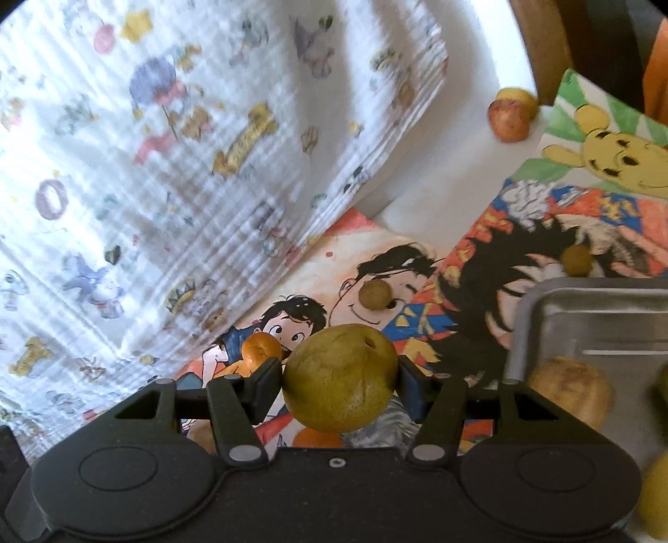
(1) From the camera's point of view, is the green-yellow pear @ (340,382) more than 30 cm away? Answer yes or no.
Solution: No
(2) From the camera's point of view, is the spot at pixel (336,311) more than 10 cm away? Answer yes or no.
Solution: Yes
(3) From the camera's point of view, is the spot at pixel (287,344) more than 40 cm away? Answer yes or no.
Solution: No
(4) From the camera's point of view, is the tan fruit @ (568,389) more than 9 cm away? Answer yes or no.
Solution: Yes
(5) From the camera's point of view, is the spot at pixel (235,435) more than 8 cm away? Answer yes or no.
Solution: No
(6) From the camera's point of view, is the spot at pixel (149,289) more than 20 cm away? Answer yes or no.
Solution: Yes
